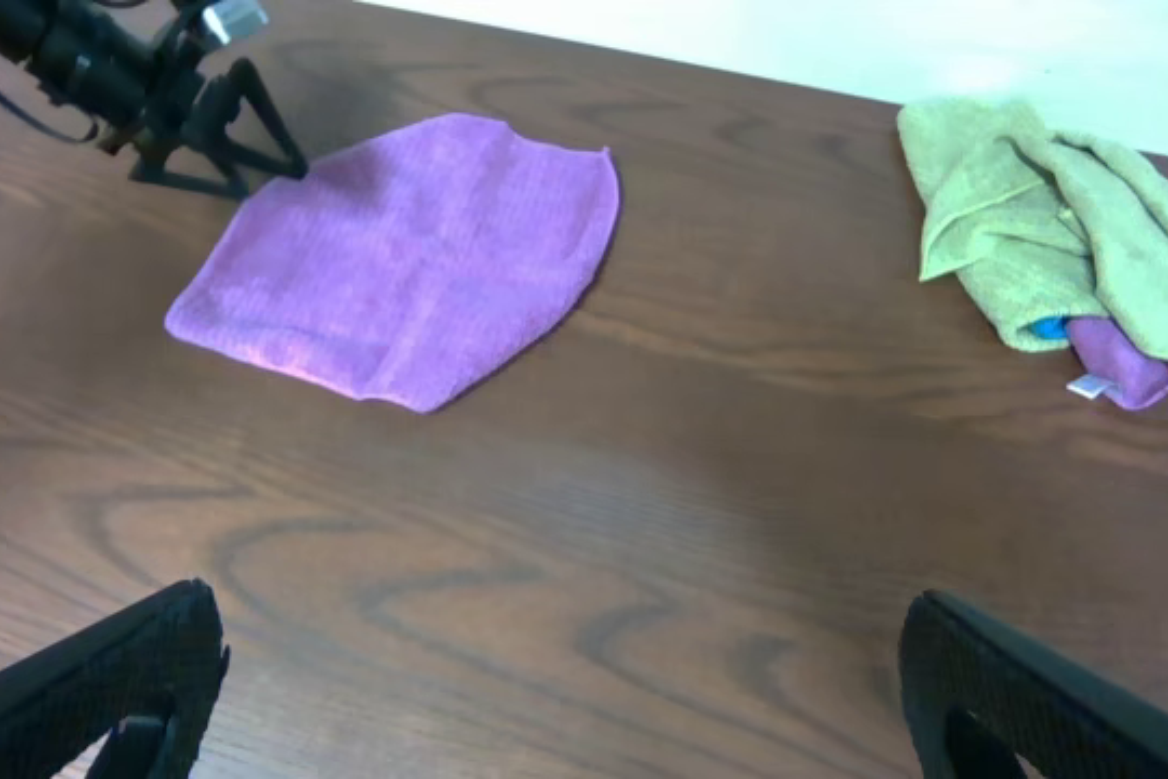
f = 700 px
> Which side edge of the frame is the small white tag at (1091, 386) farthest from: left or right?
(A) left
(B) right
(A) left
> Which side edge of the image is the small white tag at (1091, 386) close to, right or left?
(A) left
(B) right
(B) right
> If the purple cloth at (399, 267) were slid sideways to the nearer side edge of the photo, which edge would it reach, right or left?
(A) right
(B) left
(B) left
